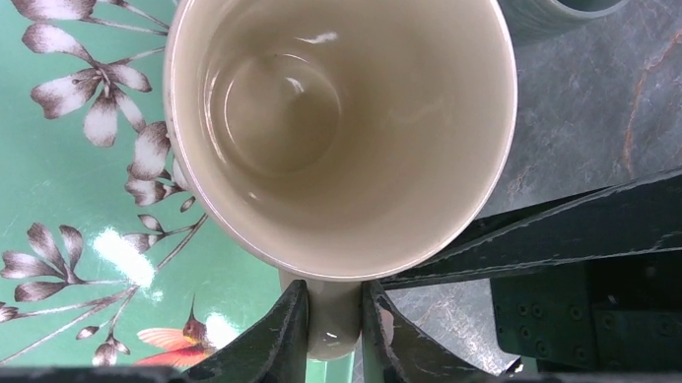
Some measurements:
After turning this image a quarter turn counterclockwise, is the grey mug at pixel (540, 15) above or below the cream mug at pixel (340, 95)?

above

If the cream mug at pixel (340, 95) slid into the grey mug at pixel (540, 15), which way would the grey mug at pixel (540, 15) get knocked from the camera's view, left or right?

right

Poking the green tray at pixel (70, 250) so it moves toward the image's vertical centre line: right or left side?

left

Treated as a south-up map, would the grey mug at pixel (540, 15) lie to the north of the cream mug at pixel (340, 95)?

no

